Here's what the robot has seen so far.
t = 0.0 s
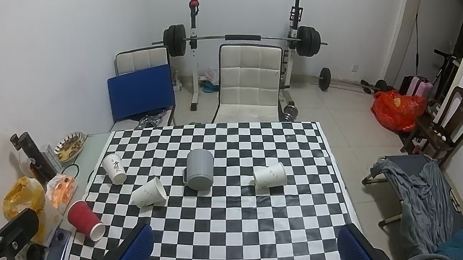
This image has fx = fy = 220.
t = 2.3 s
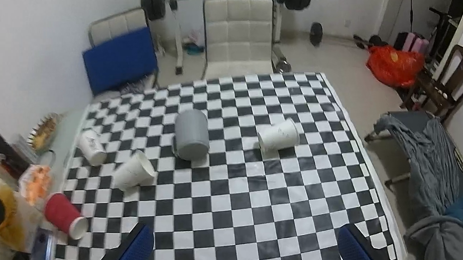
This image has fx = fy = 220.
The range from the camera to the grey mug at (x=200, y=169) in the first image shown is 25 inches.
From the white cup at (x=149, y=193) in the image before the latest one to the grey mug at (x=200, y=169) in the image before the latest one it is 7 inches.
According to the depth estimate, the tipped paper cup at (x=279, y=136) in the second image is 21 inches from the camera.
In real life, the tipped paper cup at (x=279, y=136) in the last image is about 4 inches long.
